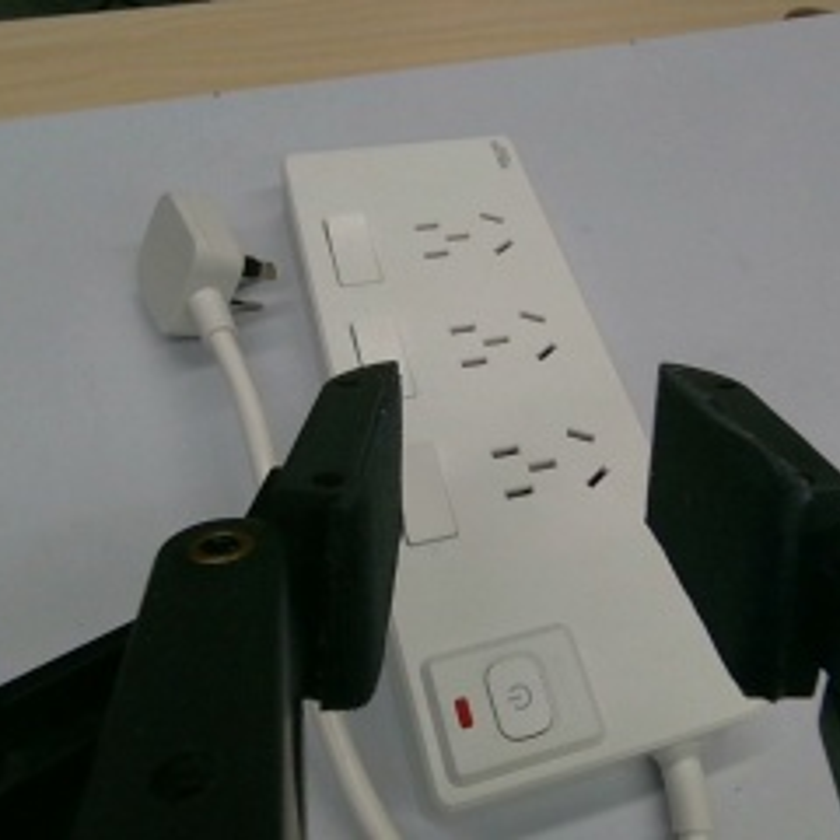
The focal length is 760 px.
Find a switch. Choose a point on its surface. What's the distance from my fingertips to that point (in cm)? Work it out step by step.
Where the fingertips would meet: at (544, 434), depth ≈ 11.2 cm
Switch: at (516, 677), depth ≈ 18.0 cm
Ahead = object depth − fingertip depth = 18.0 − 11.2 = 6.8 cm
Right of the fingertips ≈ 0.0 cm
Down from the fingertips ≈ 5.9 cm
Straight-line distance = √(ahead² + right² + down²) = √(6.8² + 0.0² + 5.9²) = 9.0 cm
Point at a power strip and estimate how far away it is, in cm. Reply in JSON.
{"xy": [561, 677], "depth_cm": 18.2}
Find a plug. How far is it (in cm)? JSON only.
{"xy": [194, 257], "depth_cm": 22.3}
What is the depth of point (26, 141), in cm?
28.7
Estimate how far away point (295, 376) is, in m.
0.247
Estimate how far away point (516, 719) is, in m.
0.175
